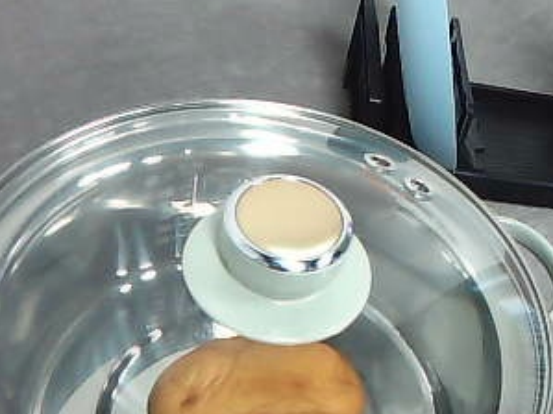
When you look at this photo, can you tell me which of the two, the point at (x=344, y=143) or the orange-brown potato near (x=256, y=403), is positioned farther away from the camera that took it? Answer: point at (x=344, y=143)
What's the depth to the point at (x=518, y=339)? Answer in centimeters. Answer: 35.4
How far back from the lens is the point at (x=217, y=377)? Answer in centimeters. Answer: 36.6
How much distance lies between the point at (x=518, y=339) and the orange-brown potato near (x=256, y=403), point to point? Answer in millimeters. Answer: 117
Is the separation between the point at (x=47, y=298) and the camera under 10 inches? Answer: no
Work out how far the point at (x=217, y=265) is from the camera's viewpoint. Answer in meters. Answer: 0.312
